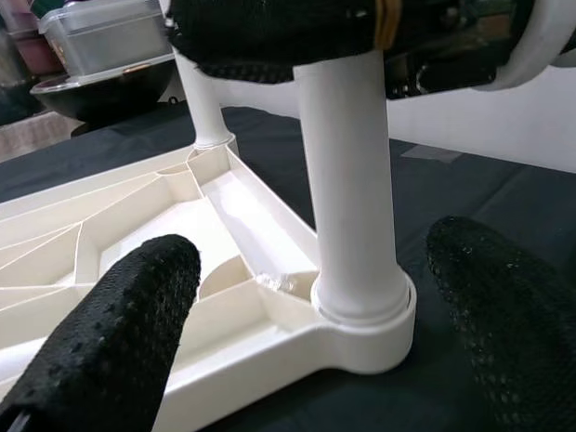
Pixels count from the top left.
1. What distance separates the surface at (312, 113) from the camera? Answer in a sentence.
Relative to the camera, the surface at (312, 113) sits at a depth of 6.0 inches.
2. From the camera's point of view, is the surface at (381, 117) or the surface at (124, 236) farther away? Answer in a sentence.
Of the surface at (124, 236) and the surface at (381, 117), the one sitting further away is the surface at (124, 236).
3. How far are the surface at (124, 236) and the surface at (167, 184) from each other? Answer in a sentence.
Measured point to point, the surface at (124, 236) and the surface at (167, 184) are 3.0 inches apart.
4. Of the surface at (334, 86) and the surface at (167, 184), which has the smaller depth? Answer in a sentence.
Checking the surface at (334, 86) against the surface at (167, 184), the one with less depth is the surface at (334, 86).
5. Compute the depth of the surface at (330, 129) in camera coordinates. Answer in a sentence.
From the look of it, the surface at (330, 129) is 5.9 inches from the camera.
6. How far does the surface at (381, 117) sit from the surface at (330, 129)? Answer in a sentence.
The segment joining the surface at (330, 129) and the surface at (381, 117) has a length of 0.8 inches.
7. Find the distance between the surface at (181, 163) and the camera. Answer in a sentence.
Looking through the camera, the surface at (181, 163) is about 18.0 inches away.
